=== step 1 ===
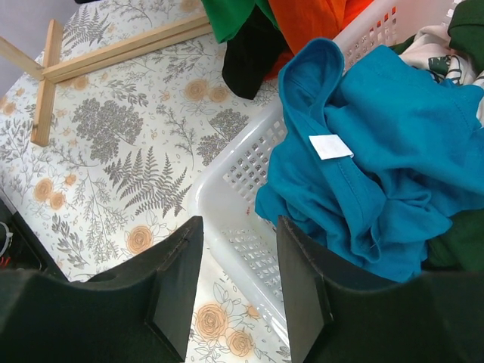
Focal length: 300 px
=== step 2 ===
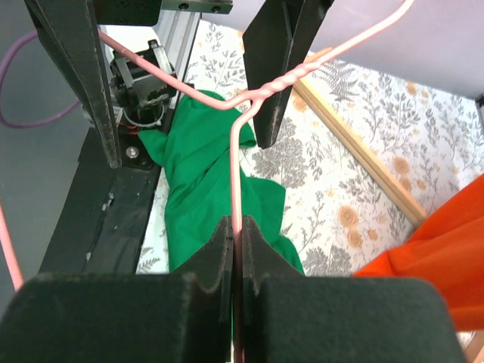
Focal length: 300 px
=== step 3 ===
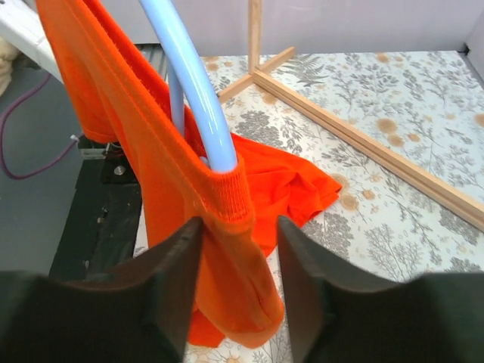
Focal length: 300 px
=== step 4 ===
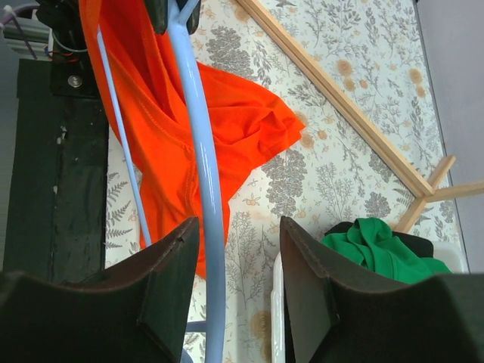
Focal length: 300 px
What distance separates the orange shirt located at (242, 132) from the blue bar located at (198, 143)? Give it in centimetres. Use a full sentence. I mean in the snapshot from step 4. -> The Euclidean distance from the orange shirt located at (242, 132) to the blue bar located at (198, 143) measures 36.4 centimetres.
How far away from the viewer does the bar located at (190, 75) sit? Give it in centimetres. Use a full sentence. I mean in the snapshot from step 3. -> From where the picture was taken, the bar located at (190, 75) is about 10.0 centimetres away.
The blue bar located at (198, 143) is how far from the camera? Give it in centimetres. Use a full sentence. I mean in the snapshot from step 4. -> The distance from the camera to the blue bar located at (198, 143) is 15.1 centimetres.
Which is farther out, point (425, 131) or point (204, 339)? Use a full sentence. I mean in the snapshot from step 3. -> Ranking point (425, 131) and point (204, 339) by depth, the farther comes out as point (425, 131).
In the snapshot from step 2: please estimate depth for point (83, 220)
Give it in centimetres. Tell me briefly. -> Point (83, 220) is at a depth of 42.9 centimetres.
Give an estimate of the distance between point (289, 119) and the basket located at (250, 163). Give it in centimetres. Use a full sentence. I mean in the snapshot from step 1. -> The straight-line distance between point (289, 119) and the basket located at (250, 163) is 7.4 centimetres.
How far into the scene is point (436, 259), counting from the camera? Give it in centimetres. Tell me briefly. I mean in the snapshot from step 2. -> The z-distance from the camera to point (436, 259) is 40.5 centimetres.
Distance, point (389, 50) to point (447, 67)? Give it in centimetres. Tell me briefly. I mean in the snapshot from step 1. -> The distance from point (389, 50) to point (447, 67) is 5.0 centimetres.
